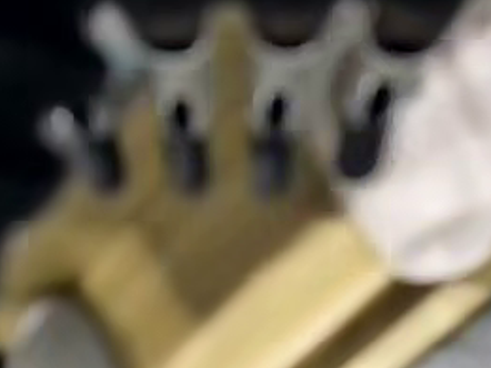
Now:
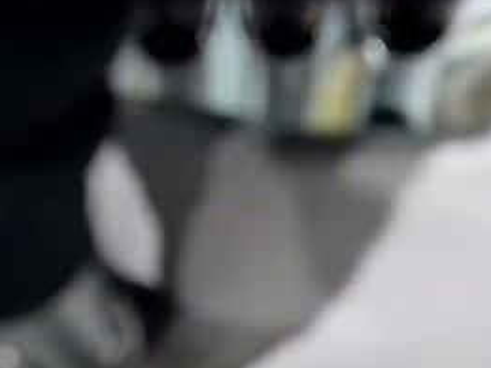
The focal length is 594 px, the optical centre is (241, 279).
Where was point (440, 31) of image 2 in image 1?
on the gripper
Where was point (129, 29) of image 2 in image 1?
on the gripper
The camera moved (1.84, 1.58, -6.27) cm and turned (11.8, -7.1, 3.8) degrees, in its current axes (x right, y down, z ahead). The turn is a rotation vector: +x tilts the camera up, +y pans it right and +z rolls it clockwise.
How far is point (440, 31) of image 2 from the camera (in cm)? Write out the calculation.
In image 1: it moves with the camera, so can't triangulate
Depth ≈ 10.5 cm
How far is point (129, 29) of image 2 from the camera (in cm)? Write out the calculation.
In image 1: it moves with the camera, so can't triangulate
Depth ≈ 6.3 cm
